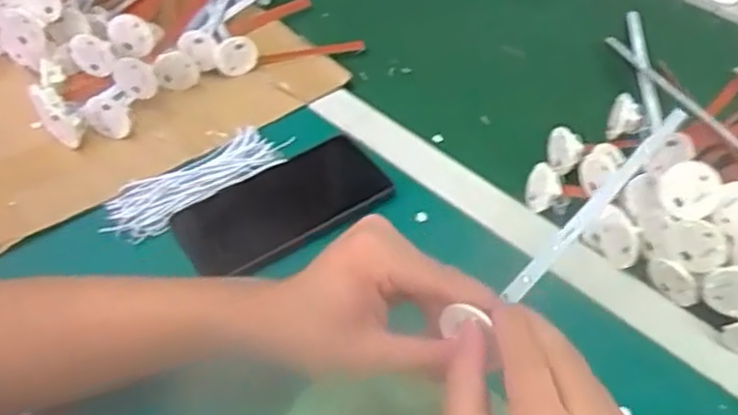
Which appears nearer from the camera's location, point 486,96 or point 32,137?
point 32,137

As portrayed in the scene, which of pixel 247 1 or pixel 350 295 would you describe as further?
pixel 247 1

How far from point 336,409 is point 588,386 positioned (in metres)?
0.16

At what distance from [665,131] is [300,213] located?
0.911ft

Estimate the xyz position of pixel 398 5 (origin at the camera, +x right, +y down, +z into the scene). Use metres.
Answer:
(0.033, -0.229, 0.774)

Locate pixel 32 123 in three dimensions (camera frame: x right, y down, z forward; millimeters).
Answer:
(-283, -70, 574)

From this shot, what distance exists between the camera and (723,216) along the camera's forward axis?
456 millimetres

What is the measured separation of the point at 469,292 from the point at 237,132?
0.30 meters

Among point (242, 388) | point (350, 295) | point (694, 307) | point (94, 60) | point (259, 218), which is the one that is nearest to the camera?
point (350, 295)

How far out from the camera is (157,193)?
51.6 cm

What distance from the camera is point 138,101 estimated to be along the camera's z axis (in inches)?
23.19

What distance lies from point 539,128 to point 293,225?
0.28 m

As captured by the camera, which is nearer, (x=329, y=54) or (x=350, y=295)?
(x=350, y=295)

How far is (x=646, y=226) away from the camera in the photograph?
1.582ft

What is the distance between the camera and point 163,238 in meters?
0.50

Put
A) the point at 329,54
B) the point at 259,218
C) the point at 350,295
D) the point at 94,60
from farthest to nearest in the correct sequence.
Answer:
the point at 329,54 > the point at 94,60 > the point at 259,218 > the point at 350,295

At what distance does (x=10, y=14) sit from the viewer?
55.7 centimetres

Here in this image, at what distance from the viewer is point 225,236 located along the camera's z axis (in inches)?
19.96

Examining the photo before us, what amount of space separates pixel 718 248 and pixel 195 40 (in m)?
0.45

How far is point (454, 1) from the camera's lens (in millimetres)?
777

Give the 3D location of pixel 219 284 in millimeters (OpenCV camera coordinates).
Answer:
(-84, 44, 381)

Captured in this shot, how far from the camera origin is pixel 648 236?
1.581 feet
